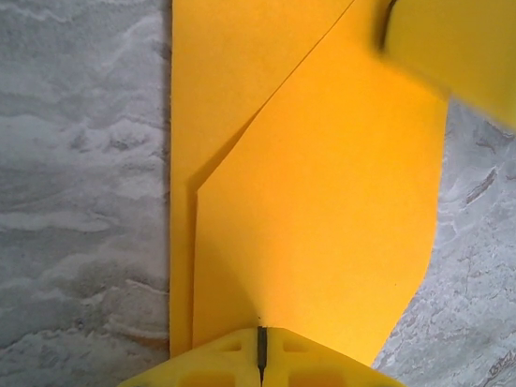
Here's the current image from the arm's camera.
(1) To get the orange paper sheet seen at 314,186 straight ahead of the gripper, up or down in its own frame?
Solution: up
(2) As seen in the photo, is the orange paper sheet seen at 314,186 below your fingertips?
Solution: no
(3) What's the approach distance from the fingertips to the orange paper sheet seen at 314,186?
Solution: 1.8 centimeters
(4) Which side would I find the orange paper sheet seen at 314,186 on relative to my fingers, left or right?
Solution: right
